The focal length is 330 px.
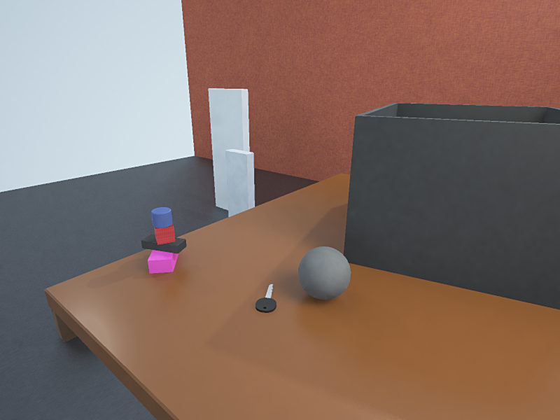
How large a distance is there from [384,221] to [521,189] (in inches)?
6.38

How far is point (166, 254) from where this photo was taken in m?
0.491

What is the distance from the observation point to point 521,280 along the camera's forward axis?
0.416 m

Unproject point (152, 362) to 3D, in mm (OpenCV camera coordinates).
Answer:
(-126, 151, 327)

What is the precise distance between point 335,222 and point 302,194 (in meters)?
0.193

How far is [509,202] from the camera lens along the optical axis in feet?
1.297

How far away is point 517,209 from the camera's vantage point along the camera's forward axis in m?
0.394

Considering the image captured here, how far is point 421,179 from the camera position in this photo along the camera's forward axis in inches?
16.89

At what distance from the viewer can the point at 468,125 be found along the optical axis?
0.388m

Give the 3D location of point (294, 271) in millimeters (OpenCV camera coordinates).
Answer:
(21, 91, 488)

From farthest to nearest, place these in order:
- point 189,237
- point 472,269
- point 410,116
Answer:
point 410,116
point 189,237
point 472,269

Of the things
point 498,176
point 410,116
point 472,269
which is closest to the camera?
point 498,176

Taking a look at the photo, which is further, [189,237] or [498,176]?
[189,237]

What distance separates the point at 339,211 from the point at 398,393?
0.459 meters

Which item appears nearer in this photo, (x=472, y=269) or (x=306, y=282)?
(x=306, y=282)

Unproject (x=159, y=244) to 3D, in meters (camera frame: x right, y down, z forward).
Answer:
(-0.180, 0.052, 0.496)

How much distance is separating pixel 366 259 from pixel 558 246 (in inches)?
8.97

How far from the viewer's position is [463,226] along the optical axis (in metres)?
0.425

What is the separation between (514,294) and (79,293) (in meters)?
0.564

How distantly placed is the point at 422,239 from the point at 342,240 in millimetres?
159

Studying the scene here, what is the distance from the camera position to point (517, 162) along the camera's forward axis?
1.244 ft

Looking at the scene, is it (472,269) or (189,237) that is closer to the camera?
(472,269)

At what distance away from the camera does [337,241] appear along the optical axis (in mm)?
582
